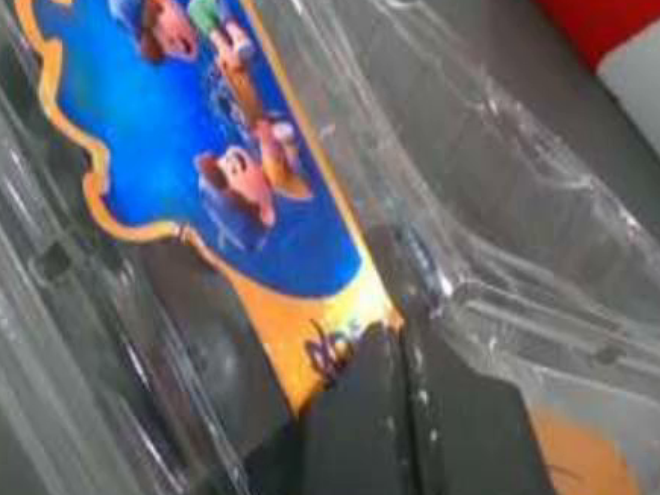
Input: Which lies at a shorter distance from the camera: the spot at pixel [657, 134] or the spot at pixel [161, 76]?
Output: spot at pixel [161, 76]
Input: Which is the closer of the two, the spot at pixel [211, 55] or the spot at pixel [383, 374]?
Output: spot at pixel [383, 374]
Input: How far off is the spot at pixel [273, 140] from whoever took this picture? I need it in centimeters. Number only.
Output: 15.0
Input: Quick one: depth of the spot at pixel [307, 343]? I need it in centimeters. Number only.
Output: 13.3
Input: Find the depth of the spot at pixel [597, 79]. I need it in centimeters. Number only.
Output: 31.1
